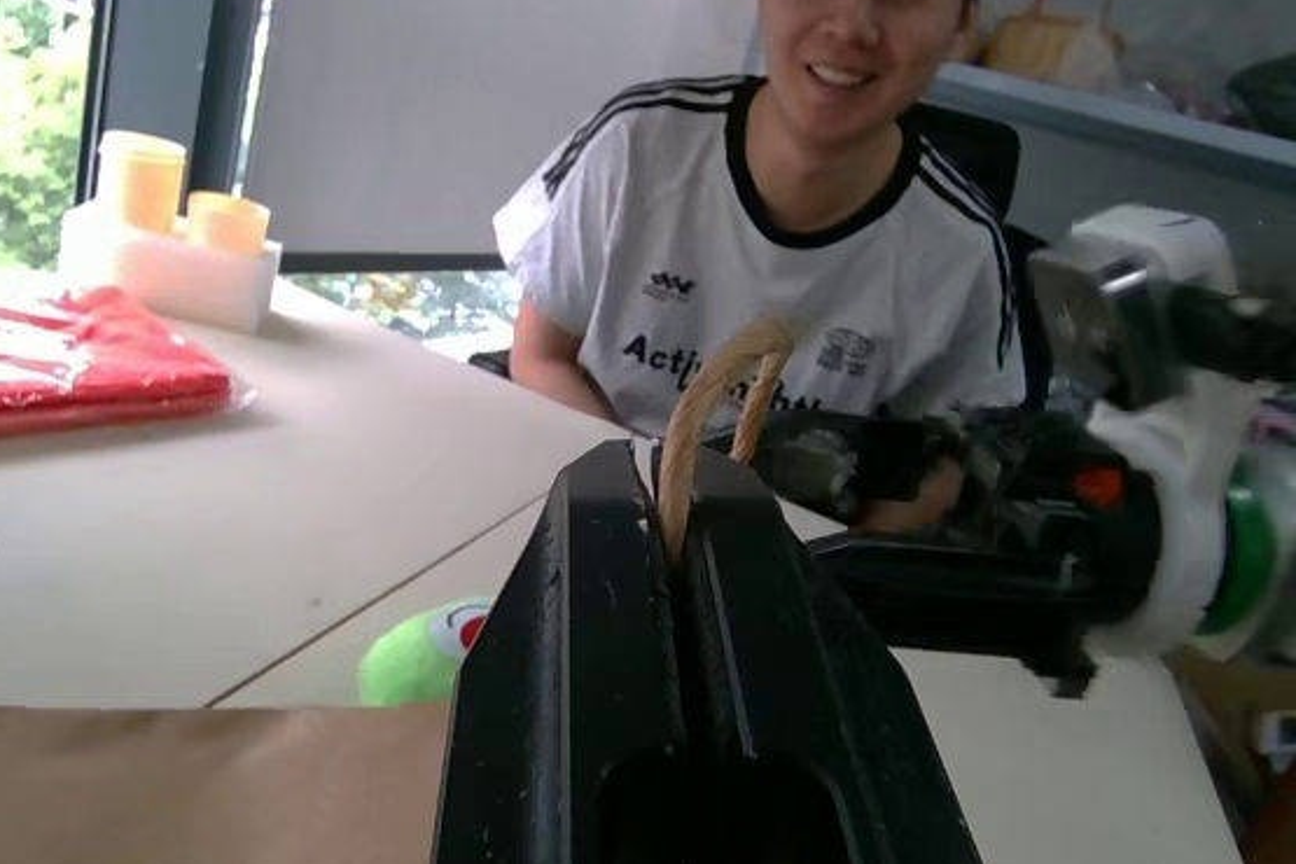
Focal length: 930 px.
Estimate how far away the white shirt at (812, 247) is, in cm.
88.4
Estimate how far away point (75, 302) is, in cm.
57.4
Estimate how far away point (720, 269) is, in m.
0.877
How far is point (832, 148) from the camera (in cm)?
80.5
